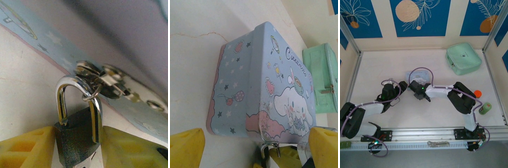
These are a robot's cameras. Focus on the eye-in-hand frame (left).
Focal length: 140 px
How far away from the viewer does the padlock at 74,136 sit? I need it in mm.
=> 75 millimeters
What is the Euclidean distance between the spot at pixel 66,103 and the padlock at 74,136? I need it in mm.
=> 27 millimeters
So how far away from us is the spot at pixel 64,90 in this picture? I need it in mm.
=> 69 millimeters
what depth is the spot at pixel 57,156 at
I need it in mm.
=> 95 millimeters
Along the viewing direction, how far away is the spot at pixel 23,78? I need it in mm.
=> 85 millimeters
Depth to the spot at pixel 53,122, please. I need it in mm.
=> 93 millimeters
